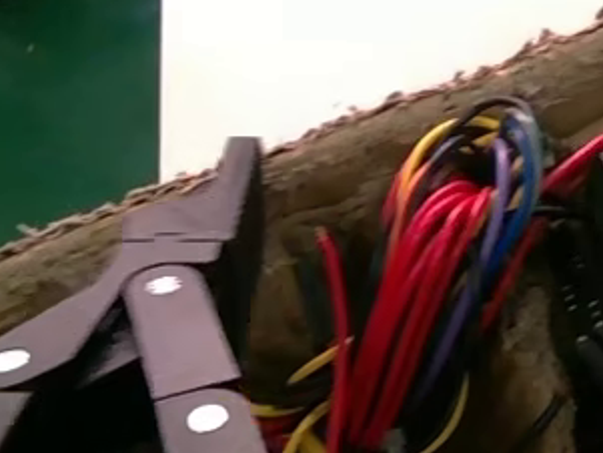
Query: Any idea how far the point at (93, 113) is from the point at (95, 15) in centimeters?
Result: 27.1
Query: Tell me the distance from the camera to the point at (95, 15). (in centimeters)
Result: 180.9
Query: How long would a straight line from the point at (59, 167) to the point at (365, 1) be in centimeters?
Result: 114.3
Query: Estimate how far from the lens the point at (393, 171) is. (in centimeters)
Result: 17.1
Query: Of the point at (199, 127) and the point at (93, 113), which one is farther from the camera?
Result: point at (93, 113)
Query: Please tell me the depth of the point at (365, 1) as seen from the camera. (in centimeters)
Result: 58.9
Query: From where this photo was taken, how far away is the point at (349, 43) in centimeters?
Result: 57.3
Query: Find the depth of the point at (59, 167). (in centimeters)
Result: 162.4
